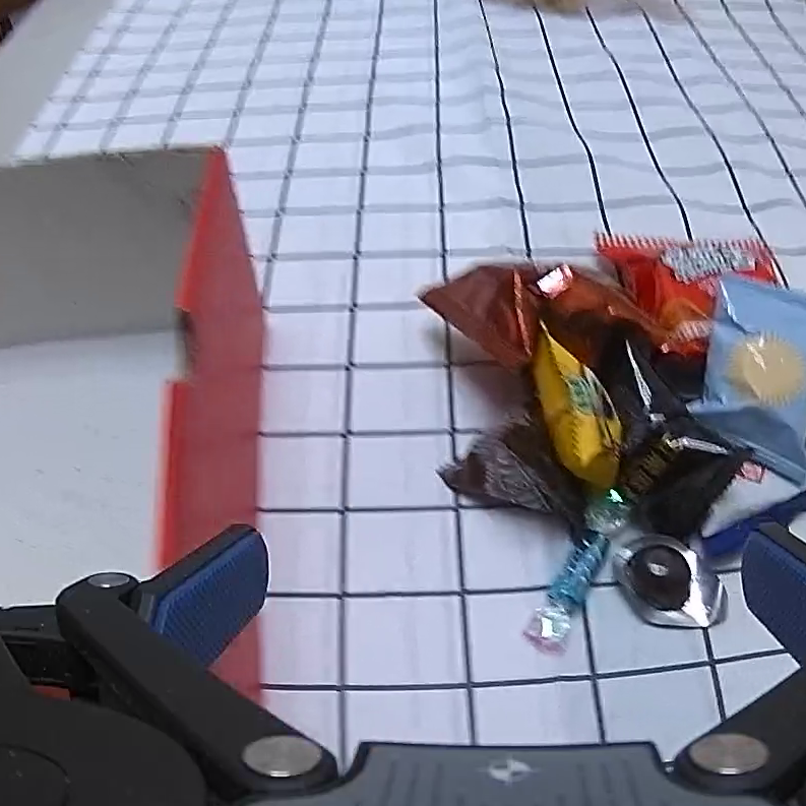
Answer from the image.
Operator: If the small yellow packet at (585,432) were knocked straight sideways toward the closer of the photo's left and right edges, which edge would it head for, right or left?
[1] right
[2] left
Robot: 1
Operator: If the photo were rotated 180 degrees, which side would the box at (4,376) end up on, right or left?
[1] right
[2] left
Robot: 1
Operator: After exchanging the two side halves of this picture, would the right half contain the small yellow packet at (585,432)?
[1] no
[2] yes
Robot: 1
